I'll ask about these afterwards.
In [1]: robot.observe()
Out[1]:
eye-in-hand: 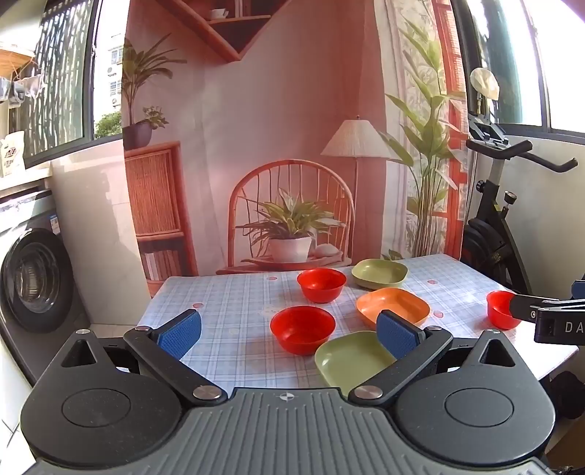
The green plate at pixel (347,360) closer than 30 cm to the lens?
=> No.
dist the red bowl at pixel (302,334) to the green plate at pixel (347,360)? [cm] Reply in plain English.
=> Roughly 11.3 cm.
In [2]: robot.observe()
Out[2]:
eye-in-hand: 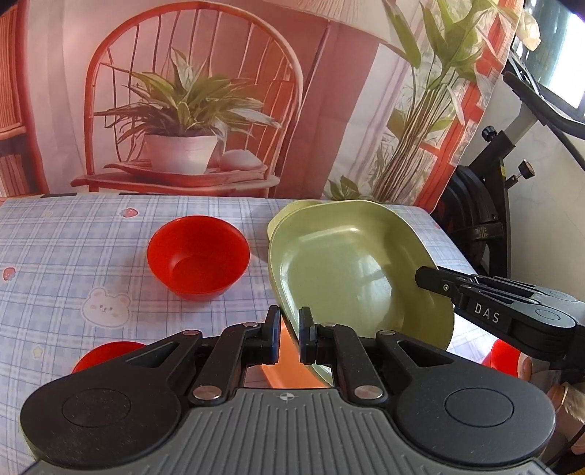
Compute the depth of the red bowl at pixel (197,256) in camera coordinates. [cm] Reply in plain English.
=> 35.1 cm, roughly.
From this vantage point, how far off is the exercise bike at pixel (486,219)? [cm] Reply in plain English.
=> 67.6 cm.
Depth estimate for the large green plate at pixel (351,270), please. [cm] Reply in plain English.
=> About 21.3 cm.
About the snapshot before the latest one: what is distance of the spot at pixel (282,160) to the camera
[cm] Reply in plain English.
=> Roughly 82.6 cm from the viewpoint.
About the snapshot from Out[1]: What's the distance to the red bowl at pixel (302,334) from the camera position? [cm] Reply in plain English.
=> Approximately 52.9 cm.
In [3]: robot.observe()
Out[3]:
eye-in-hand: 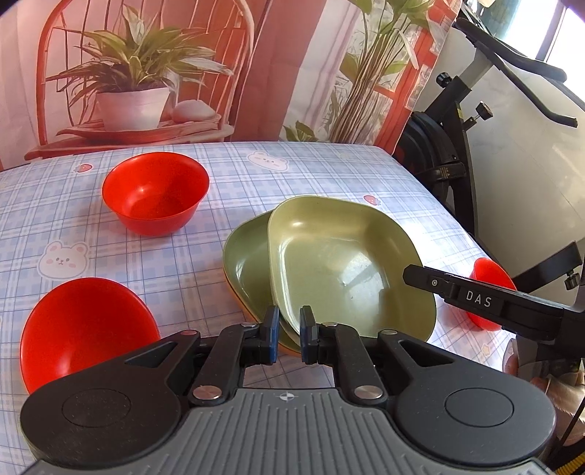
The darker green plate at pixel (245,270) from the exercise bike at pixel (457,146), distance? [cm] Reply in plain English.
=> Somewhere around 79.5 cm.
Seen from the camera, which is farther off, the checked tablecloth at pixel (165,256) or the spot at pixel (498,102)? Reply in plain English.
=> Looks like the spot at pixel (498,102).
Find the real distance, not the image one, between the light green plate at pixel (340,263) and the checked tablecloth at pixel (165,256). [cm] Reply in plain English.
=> About 17.8 cm, straight-line.
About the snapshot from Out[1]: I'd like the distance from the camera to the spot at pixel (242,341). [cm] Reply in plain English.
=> Maybe 52.2 cm.
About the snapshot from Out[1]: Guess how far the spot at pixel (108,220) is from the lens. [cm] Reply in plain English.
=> The camera is 119.4 cm from the spot at pixel (108,220).
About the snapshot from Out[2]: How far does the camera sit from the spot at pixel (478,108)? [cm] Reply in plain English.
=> It's roughly 53.6 cm from the lens.
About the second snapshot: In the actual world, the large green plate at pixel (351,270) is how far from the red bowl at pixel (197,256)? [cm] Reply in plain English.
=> The distance is about 21.9 cm.
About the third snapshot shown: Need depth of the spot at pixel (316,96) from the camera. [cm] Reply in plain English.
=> Around 56.8 cm.
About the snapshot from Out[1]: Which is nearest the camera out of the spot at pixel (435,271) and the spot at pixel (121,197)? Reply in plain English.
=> The spot at pixel (435,271) is closer to the camera.
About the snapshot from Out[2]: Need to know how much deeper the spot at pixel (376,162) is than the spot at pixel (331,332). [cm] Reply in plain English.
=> About 52.8 cm further away.
